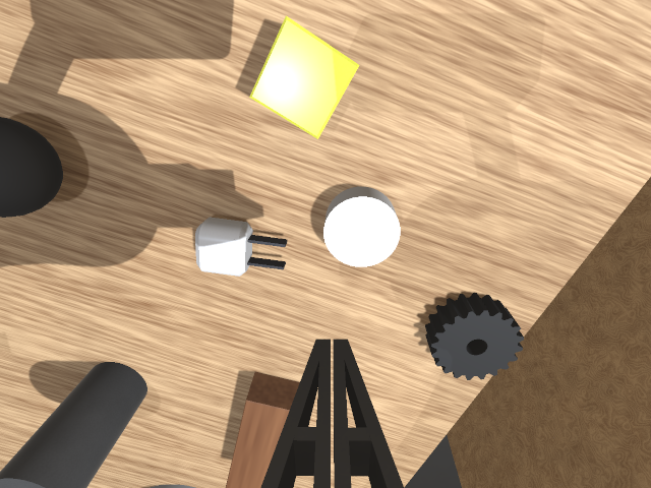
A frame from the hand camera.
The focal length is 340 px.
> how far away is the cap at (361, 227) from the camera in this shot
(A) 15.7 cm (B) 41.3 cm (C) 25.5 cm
(A)
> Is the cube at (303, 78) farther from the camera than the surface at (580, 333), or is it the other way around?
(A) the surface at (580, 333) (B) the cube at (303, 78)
(A)
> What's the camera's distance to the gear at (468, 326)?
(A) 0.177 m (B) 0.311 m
(A)
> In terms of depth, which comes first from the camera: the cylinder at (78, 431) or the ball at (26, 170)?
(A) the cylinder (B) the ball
(B)
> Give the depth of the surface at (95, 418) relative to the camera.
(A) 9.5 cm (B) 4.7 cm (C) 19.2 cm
(C)
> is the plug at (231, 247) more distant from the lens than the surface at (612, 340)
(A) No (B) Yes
(A)
